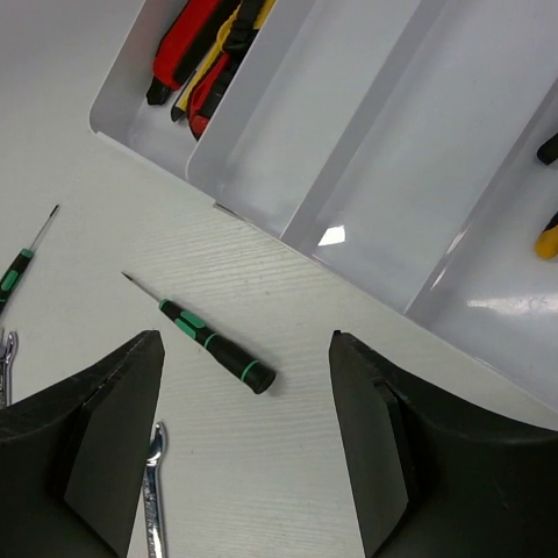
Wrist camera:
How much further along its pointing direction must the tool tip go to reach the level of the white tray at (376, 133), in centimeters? 16.5 centimeters in the pointing direction.
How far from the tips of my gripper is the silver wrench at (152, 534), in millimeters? About 240 millimeters from the silver wrench at (152, 534).
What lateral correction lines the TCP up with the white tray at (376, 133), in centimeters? Best guess: 7.9 centimeters right.
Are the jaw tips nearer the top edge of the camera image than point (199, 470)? Yes.
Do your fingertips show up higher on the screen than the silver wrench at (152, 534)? Yes.
